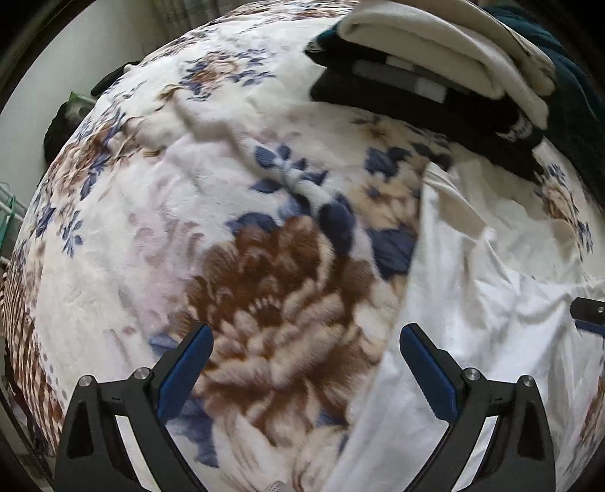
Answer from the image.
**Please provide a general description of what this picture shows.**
The picture shows a gripper with blue-padded fingers above a floral blanket, on which lie a loosely spread white cloth and a stack of folded dark and light fabric items.

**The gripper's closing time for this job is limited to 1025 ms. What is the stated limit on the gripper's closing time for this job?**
The stated limit on the gripper's closing time is 1025 ms.

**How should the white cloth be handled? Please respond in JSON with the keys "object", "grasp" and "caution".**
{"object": "white cloth", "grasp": "pinch a raised fold or an edge gently between the fingers", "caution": "avoid gripping the bedding underneath along with the cloth"}

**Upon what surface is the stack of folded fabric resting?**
It is resting on a soft blanket with a floral pattern.

**Answer this for the image: the floral blanket seen at column 159, row 227 closer to the camera than the spot at column 261, row 411? Write 1 for yes and 0 for no.**
0

